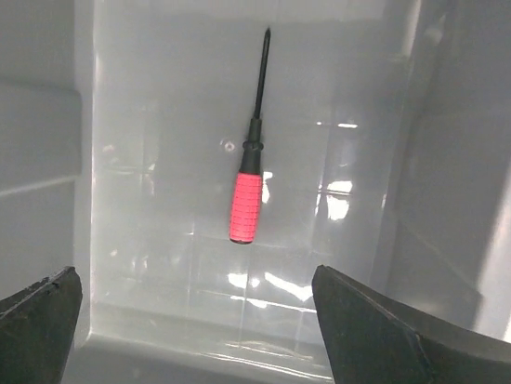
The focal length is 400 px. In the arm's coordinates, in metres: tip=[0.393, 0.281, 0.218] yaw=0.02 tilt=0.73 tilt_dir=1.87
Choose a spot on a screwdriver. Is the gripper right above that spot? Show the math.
Screwdriver: at (247, 200)
Where the gripper would land: (252, 209)
Error right in the image ≈ -0.004 m
Error up in the image ≈ 0.007 m
Image right, in the arm's axes = (cos(yaw), sin(yaw)) = (cos(0.02), sin(0.02)) = (1.000, 0.020)
Image up, in the arm's axes = (-sin(yaw), cos(yaw)) = (-0.020, 1.000)
Move = error right × image right + error up × image up = -0.004 × (1.000, 0.020) + 0.007 × (-0.020, 1.000) = (-0.004, 0.007) m
Target = tip + move = (0.393, 0.281) + (-0.004, 0.007) = (0.389, 0.288) m
Distance to move = √((-0.004)² + 0.007²) = 0.008 m
Lined up (within 0.02 m)? 0.008 < 0.02, so yes
